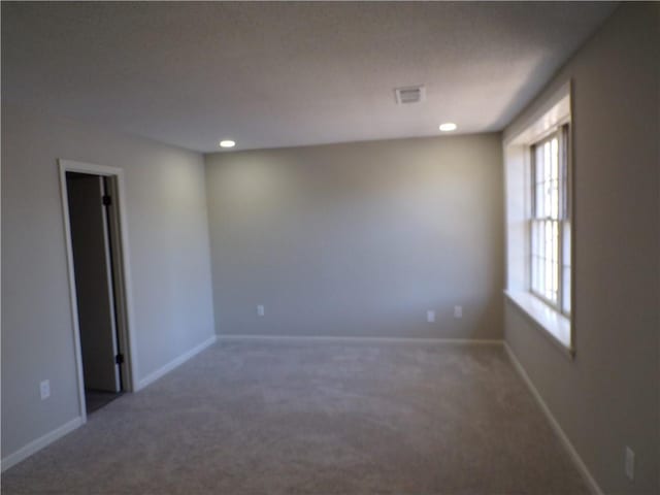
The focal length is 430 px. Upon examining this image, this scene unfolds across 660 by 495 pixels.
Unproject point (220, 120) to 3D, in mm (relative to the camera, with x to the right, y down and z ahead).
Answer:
(-886, -1027, 3475)

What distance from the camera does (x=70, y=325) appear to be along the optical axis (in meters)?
3.20

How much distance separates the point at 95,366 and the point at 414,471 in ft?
9.89

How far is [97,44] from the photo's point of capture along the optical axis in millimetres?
1935

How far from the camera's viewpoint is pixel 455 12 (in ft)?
5.72

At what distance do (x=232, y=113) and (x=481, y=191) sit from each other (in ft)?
8.92

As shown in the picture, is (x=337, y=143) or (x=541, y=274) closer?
(x=541, y=274)

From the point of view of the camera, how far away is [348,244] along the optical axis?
16.2ft

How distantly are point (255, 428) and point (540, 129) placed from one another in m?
3.10

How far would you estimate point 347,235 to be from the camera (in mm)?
4926

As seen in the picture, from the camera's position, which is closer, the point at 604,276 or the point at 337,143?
the point at 604,276

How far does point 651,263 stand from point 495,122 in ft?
8.72

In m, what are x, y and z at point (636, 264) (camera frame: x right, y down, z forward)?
(1.23, 0.07, 1.72)

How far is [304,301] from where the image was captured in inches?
201

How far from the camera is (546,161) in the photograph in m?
3.73

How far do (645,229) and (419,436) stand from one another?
191cm

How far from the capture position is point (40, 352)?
9.68 ft

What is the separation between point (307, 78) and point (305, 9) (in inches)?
33.1

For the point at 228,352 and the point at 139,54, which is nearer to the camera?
the point at 139,54

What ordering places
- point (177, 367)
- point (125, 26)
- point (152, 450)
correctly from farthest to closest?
point (177, 367), point (152, 450), point (125, 26)

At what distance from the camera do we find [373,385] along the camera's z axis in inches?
149

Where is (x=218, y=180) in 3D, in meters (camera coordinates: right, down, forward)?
(-1.35, -0.80, 5.18)

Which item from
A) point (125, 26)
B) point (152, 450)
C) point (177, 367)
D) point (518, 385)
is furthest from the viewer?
point (177, 367)
